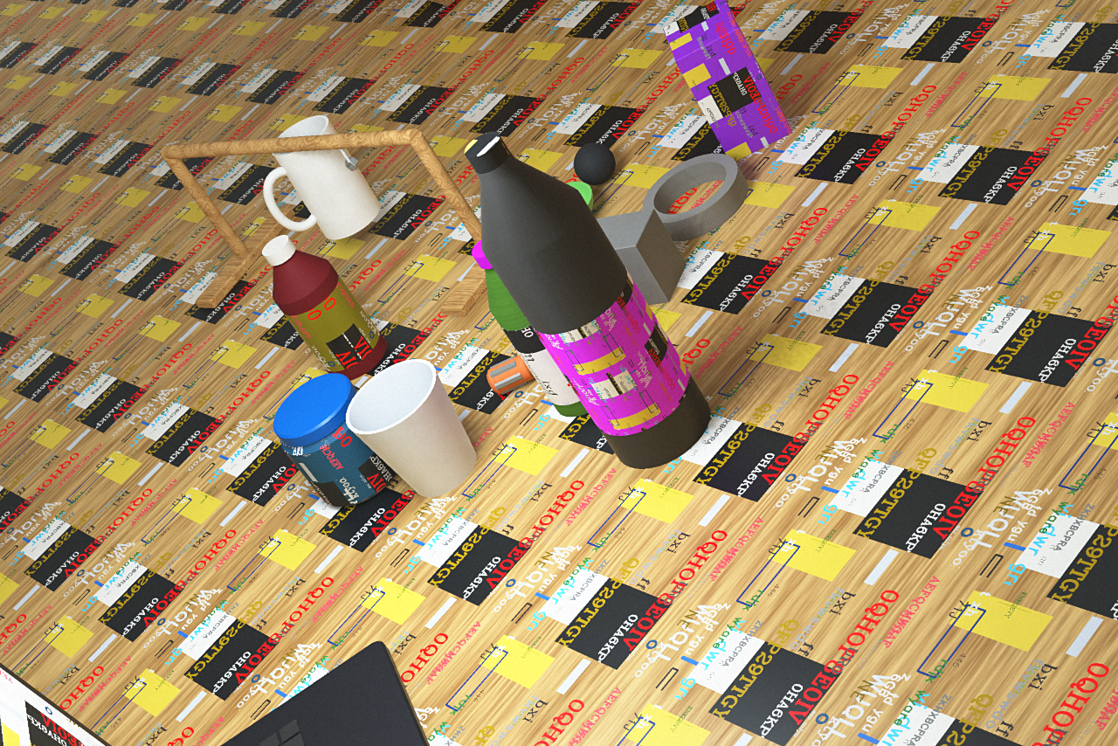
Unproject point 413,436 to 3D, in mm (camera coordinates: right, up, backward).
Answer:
(-124, -54, -1626)

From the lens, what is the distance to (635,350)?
149.8 cm

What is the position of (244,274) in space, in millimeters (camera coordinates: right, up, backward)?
(-362, 113, -2189)

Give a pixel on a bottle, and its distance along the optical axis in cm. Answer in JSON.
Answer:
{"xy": [586, 308], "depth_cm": 146.5}

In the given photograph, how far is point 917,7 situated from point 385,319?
62.1cm

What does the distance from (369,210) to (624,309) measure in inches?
24.71

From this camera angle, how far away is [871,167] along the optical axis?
1.729 metres

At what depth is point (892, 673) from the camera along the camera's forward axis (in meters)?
1.274

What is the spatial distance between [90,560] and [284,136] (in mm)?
493

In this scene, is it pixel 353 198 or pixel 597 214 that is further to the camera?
pixel 353 198

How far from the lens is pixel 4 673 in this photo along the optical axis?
144.3 cm

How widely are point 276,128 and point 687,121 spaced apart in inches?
27.92

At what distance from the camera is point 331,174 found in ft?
6.576

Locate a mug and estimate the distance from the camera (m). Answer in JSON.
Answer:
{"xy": [322, 185], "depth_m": 2.007}

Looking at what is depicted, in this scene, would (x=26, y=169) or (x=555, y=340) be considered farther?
(x=26, y=169)

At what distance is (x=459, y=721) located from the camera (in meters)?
1.447

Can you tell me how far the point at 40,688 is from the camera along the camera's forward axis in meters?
1.761

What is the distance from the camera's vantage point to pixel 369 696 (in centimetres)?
150.2

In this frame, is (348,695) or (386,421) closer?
(348,695)
